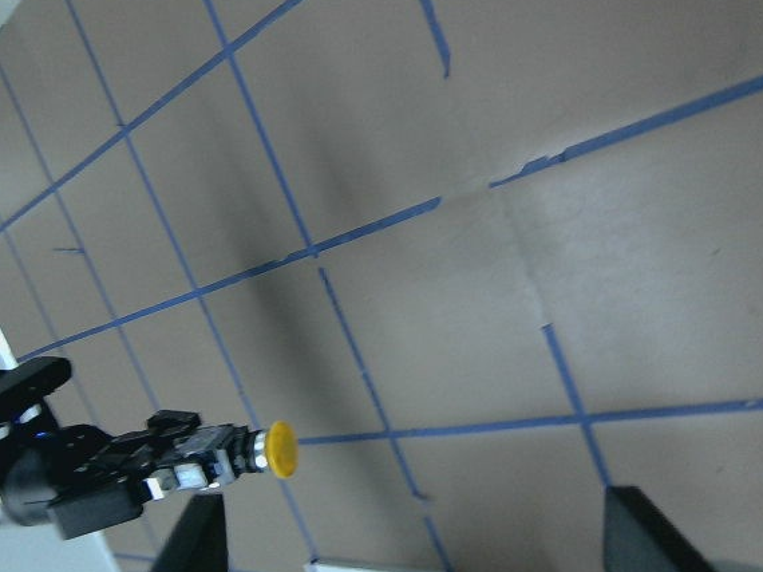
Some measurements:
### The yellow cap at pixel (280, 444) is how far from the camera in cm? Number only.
47.9

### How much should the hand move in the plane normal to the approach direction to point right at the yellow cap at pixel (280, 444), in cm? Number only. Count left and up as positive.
+7.8, -10.3

